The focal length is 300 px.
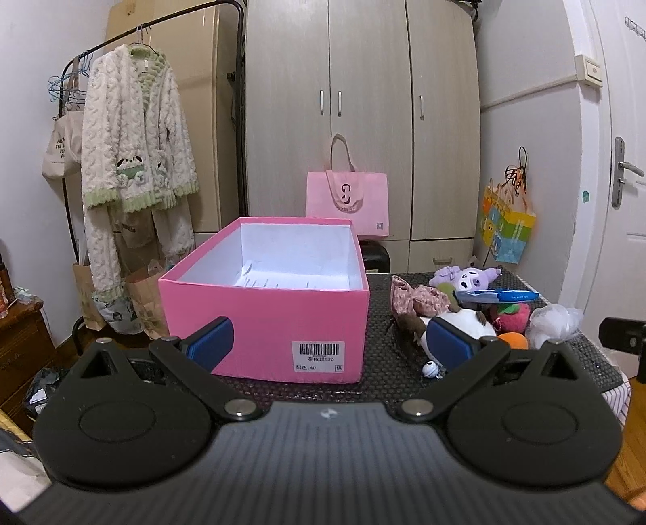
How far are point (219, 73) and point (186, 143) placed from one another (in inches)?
15.58

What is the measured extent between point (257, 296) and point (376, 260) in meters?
0.869

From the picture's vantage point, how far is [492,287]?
19.06 inches

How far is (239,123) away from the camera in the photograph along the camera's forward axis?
3.911 ft

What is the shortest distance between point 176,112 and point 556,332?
1351 millimetres

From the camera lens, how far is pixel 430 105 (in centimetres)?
114.0

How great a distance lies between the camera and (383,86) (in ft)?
3.633

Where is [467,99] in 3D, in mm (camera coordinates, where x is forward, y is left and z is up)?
(1138, -636, 677)

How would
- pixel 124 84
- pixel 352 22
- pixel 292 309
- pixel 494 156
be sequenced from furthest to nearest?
pixel 494 156 → pixel 352 22 → pixel 124 84 → pixel 292 309

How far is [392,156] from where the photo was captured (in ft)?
3.924

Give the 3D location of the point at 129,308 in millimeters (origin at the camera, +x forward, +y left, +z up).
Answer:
(1084, 849, -255)

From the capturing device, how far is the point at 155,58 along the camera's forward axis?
88.2 centimetres

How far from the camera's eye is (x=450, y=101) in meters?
1.138

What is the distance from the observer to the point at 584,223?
0.647 m

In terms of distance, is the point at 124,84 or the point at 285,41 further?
the point at 285,41

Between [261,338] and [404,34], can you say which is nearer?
[261,338]

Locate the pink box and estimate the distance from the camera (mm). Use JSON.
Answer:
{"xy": [266, 319], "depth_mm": 262}

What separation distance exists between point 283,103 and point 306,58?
8.70 inches
